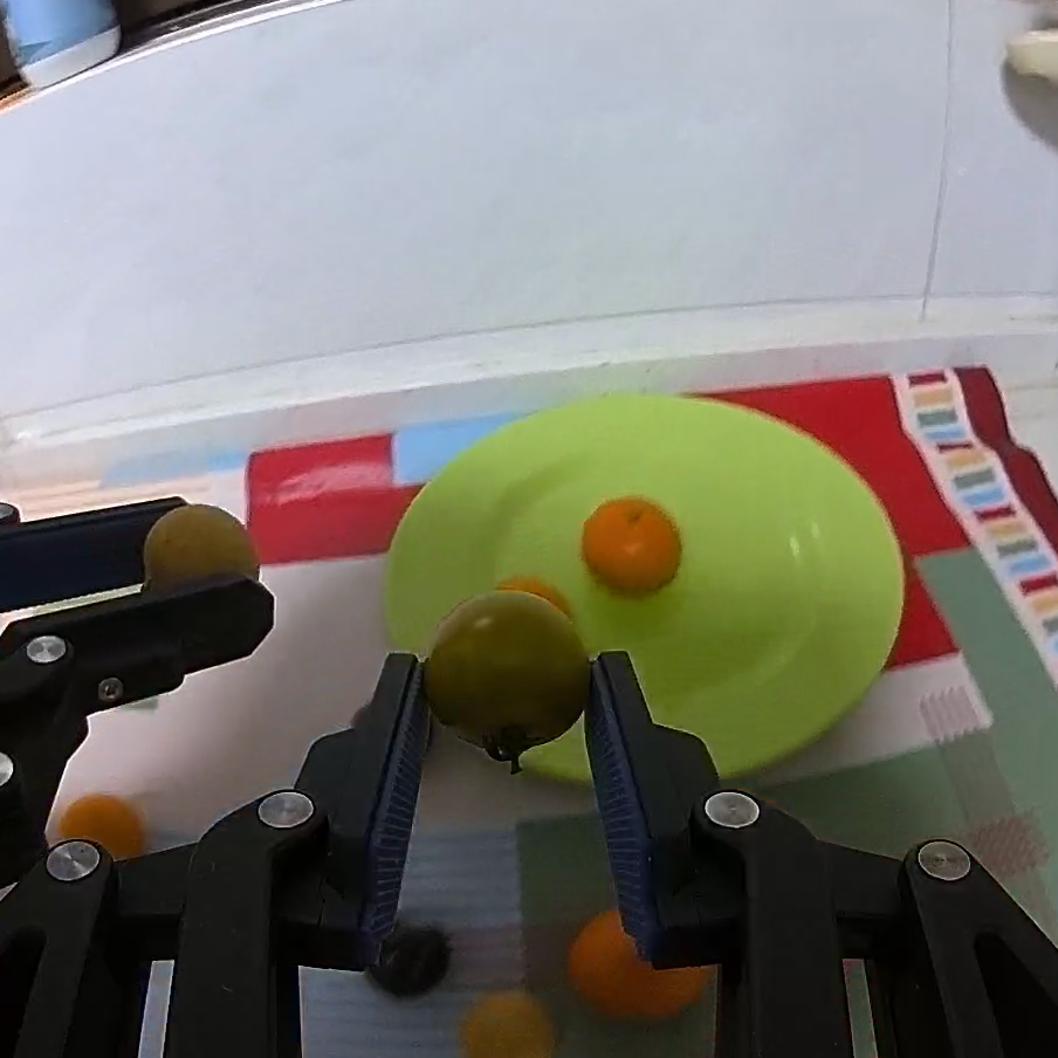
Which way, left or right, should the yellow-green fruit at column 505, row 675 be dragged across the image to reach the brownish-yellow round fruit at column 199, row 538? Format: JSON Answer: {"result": "left"}
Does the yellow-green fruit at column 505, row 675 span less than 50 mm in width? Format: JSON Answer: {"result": true}
